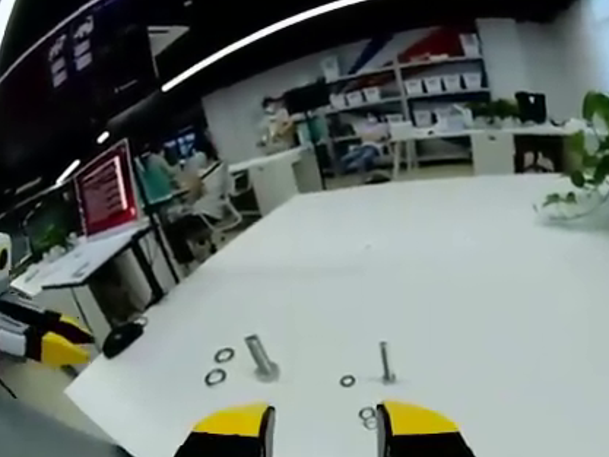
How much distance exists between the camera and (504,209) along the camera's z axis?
2.301ft

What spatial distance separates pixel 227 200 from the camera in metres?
2.808

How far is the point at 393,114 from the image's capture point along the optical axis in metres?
5.112

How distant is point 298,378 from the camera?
370 millimetres

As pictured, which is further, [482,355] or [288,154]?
[288,154]

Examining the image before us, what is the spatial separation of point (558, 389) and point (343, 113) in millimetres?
5869

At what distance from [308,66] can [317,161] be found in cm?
252.7

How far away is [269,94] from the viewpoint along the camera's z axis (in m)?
5.897

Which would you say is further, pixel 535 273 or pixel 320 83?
pixel 320 83

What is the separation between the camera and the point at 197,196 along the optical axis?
269.6 centimetres

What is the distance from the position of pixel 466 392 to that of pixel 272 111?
586.1cm

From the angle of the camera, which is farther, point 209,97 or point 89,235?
point 209,97

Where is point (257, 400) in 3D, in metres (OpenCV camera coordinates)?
(-0.061, 0.217, 0.347)

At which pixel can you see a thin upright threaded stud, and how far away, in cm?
[386, 361], 31.2 cm

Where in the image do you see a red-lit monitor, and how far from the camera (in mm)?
(107, 186), 788 mm

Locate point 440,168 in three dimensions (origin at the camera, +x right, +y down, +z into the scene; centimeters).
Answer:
(200.1, -94.1, 425.6)

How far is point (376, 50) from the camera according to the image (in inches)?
192.22

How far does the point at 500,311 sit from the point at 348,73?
19.009ft

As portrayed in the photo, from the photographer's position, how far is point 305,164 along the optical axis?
4.393m
